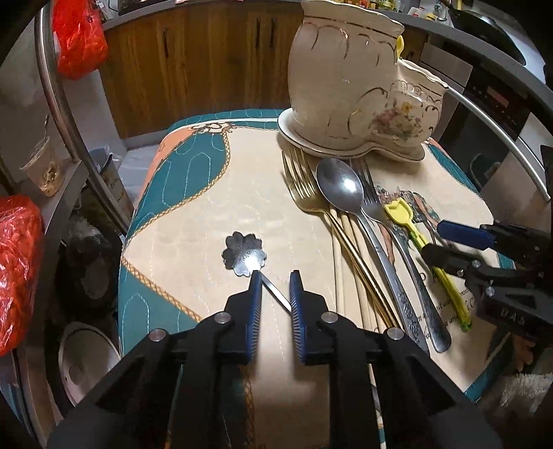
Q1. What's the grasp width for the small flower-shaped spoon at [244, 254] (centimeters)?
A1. 2.9 cm

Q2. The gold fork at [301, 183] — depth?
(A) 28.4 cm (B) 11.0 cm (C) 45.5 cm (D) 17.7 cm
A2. (D) 17.7 cm

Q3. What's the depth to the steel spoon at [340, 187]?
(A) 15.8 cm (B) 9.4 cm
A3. (A) 15.8 cm

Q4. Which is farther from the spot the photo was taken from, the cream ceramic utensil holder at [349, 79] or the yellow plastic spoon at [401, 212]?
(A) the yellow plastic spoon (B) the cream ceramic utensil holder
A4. (A) the yellow plastic spoon

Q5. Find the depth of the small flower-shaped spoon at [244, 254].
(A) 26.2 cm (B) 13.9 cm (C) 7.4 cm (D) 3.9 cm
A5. (B) 13.9 cm

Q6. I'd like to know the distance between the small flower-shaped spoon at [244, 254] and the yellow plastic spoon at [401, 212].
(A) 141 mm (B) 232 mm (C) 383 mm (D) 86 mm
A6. (A) 141 mm

